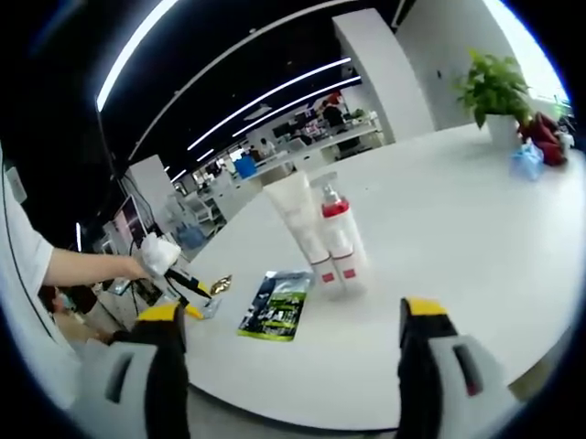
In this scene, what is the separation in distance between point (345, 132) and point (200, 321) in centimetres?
336.2

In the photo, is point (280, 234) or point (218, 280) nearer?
point (218, 280)

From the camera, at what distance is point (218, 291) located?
42.7 centimetres

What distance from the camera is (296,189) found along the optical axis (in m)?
0.248

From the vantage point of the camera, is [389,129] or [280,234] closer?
[280,234]

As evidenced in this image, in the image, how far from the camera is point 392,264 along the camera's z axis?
269 mm

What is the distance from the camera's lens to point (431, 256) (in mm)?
235

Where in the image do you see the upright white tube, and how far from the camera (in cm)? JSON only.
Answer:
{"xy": [300, 224], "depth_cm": 26.0}

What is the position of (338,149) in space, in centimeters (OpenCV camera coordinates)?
(87.3, -127.6, 331.4)

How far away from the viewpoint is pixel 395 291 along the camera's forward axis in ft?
0.737

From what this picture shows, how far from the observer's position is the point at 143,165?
3512 mm

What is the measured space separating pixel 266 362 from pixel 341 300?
0.143 meters

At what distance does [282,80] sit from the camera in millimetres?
3611

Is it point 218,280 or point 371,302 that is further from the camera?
point 218,280

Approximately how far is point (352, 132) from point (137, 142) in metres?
4.161

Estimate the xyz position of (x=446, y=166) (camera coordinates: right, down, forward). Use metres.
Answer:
(0.482, -0.160, 0.434)

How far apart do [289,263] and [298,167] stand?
2176mm

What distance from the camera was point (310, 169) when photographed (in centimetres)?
241.8
